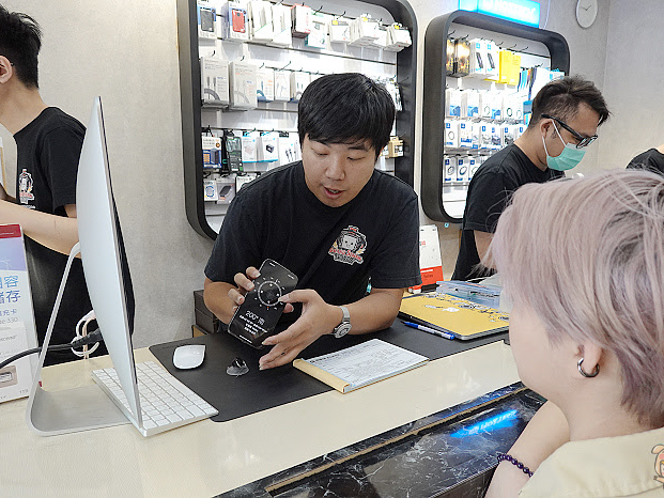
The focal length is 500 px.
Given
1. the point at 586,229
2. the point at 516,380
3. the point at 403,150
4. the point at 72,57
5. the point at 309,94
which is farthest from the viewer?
the point at 403,150

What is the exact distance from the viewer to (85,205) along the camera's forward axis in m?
0.92

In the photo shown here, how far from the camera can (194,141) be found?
8.62 ft

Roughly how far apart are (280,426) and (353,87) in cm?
97

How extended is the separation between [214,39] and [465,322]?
2.07 metres

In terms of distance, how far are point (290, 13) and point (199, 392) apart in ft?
8.06

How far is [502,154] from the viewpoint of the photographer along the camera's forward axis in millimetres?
2314

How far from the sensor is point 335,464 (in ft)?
2.83

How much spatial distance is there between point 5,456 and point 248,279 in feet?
2.10

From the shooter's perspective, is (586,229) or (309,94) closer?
(586,229)

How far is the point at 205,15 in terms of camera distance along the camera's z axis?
263cm

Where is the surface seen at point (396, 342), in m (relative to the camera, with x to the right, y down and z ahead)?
(0.18, 0.27, 1.43)

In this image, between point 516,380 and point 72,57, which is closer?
point 516,380

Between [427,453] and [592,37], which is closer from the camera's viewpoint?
[427,453]

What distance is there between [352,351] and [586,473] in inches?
30.9

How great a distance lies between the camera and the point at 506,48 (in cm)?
420

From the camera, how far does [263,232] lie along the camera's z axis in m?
1.65

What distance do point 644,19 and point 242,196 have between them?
4.71 metres

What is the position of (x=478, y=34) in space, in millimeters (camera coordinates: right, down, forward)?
(1152, -1686, 3965)

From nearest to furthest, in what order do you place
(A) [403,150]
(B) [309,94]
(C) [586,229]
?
1. (C) [586,229]
2. (B) [309,94]
3. (A) [403,150]

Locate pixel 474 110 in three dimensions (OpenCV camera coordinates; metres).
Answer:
(1.06, -1.04, 3.77)

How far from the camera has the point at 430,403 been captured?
107 centimetres

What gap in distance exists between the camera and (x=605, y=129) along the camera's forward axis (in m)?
4.93
